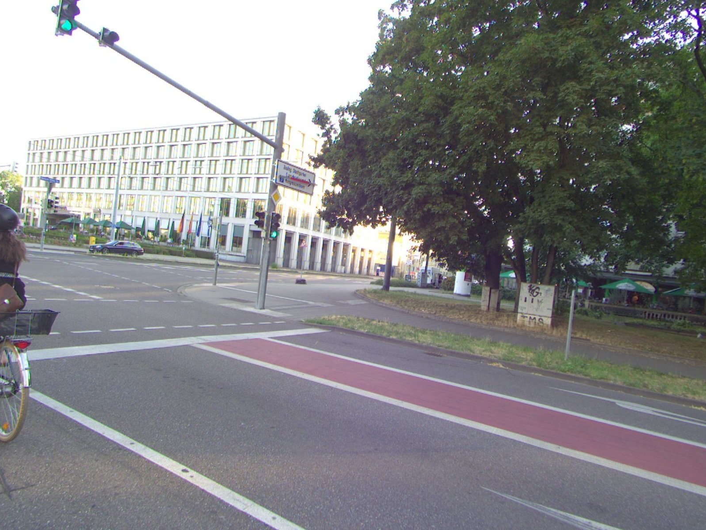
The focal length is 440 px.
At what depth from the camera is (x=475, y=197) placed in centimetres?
1575

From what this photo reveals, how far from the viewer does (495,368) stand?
30.6ft

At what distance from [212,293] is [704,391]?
15665 millimetres

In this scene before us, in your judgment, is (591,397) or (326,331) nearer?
(591,397)

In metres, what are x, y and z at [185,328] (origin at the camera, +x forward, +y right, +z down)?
(9.06, -3.55, 1.30)

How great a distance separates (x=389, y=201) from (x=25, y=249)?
42.3 ft

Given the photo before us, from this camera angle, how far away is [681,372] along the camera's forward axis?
1100 centimetres

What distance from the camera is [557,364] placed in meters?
9.82

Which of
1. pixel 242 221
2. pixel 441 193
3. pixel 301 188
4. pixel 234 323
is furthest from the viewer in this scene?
pixel 242 221

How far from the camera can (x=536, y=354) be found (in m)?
11.4

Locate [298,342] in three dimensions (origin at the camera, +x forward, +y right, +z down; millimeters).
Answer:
(9373, -1198, 1611)

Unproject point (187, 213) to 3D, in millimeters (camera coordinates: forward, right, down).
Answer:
(77627, -29777, -8949)

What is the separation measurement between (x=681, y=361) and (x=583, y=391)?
7.02 m

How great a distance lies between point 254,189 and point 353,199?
180 feet

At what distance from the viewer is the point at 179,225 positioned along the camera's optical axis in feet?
226

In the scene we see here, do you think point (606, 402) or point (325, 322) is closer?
point (606, 402)

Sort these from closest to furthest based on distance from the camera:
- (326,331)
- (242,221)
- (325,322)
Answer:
(326,331)
(325,322)
(242,221)

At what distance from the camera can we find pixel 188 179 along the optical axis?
256 feet

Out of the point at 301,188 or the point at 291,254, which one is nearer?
the point at 301,188

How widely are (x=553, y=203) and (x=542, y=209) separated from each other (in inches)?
12.3

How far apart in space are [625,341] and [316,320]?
33.3 ft

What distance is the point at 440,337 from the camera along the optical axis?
12.4 meters

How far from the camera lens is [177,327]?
919cm
